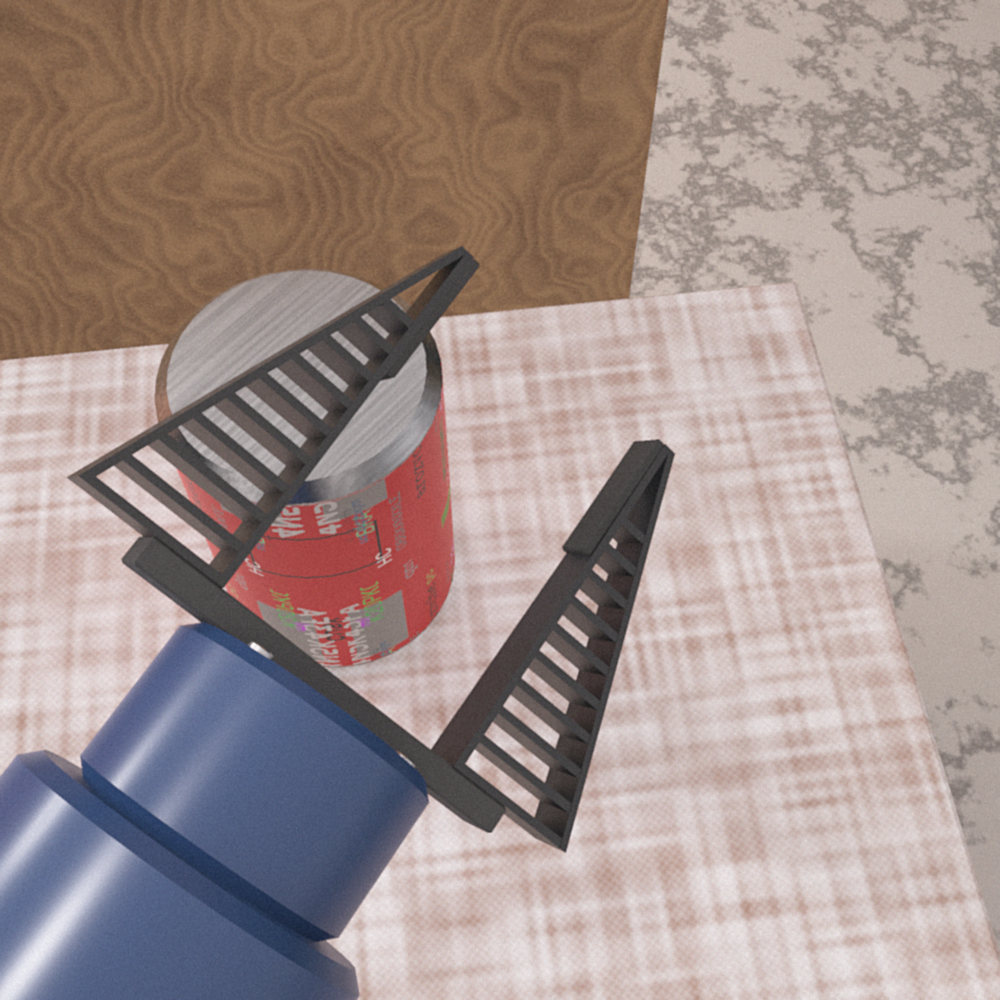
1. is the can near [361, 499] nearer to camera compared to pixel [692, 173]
yes
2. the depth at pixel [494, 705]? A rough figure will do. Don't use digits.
twenty-five centimetres
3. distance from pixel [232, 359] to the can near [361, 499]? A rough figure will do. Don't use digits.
five centimetres
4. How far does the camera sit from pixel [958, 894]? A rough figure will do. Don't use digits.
thirty-seven centimetres
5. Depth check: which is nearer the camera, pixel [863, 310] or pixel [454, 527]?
pixel [454, 527]
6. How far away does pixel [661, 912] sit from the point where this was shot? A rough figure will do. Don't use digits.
thirty-seven centimetres
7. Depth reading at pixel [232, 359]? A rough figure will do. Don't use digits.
thirty-three centimetres
